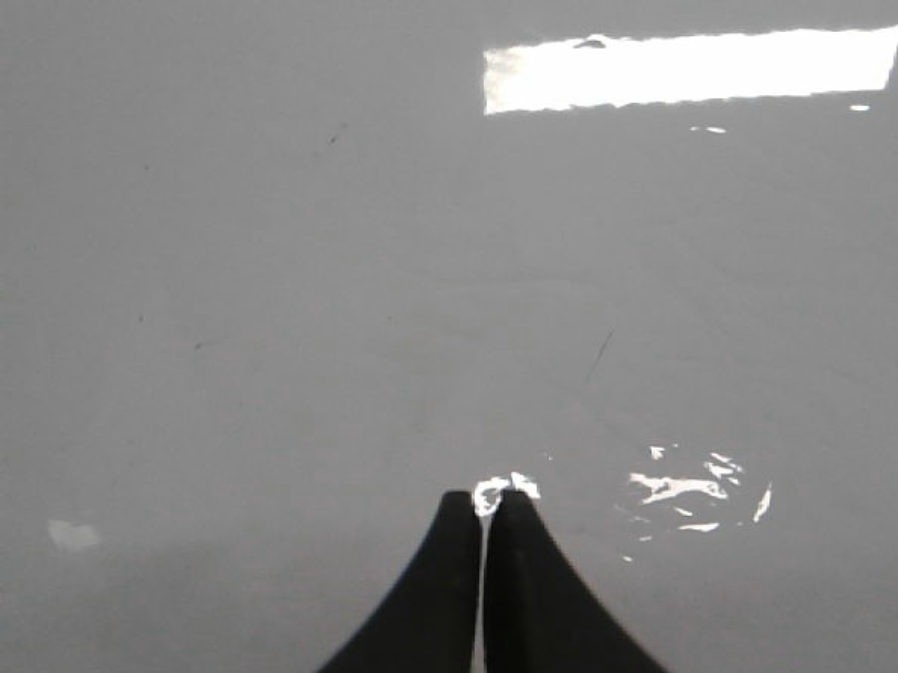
Side of the board seen at [303, 303] with respect to the end effector: left or right?
(1) left
(2) right

1

my fingertips and the short faint dark scratch seen at [600, 351]: how far apart?
(1) 6.3 cm
(2) 11.5 cm

2

By how much should the gripper move forward to bring its tips level with the board seen at [303, 303]?
(1) 11.8 cm
(2) 19.2 cm

1

